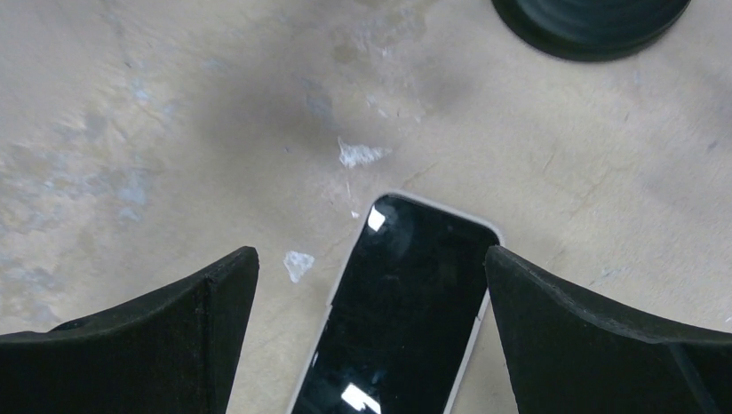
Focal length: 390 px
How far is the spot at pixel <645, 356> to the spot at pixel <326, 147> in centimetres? distance from the spot at pixel <645, 356> to the spot at pixel <326, 147> is roughly 18.6 cm
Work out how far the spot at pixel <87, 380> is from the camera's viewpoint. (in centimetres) The camera is separated from the spot at pixel <87, 380> by 6.2 cm.
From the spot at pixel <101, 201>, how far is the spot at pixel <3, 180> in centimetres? The 3D distance between the spot at pixel <101, 201> and the spot at pixel <3, 180> comes to 6.8 cm.
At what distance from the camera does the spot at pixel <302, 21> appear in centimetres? In camera coordinates, the spot at pixel <302, 21> has a depth of 23.6 cm.
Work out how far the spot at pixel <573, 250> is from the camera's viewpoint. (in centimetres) The camera depth at the spot at pixel <573, 250> is 20.0 cm.
